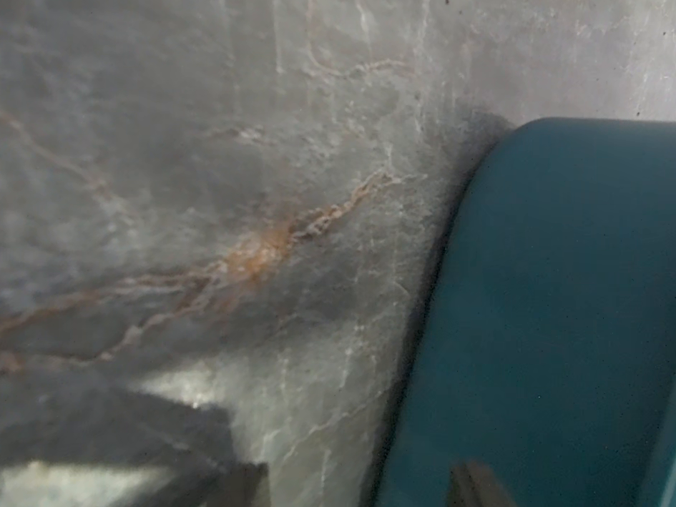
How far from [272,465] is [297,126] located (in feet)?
0.234

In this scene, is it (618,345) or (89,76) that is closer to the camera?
(89,76)

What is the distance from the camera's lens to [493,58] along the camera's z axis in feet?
0.435

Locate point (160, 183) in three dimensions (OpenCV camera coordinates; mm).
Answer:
(-27, -10, 74)

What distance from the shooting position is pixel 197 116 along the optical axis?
0.075m

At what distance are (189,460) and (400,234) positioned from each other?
67 mm

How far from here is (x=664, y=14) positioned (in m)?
0.245

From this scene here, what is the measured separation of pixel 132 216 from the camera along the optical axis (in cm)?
7.3

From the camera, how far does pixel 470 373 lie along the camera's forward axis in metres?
0.128

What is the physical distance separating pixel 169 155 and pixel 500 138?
0.108 meters

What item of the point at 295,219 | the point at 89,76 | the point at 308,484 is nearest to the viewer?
the point at 89,76

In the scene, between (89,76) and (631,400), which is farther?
(631,400)

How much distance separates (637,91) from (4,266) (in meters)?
0.280

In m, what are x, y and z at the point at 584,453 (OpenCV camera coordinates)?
(0.053, 0.040, 0.105)

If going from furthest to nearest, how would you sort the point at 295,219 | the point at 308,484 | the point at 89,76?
1. the point at 308,484
2. the point at 295,219
3. the point at 89,76

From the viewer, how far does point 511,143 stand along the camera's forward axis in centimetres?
13.6

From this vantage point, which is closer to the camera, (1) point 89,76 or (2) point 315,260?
(1) point 89,76

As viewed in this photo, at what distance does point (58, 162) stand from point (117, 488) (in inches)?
2.08

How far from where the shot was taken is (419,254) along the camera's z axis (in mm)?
133

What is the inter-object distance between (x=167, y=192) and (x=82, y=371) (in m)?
0.028

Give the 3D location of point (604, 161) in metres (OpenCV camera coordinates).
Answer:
(0.066, -0.022, 0.116)

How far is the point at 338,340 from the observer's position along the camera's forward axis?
11.8cm

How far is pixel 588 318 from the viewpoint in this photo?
109 millimetres
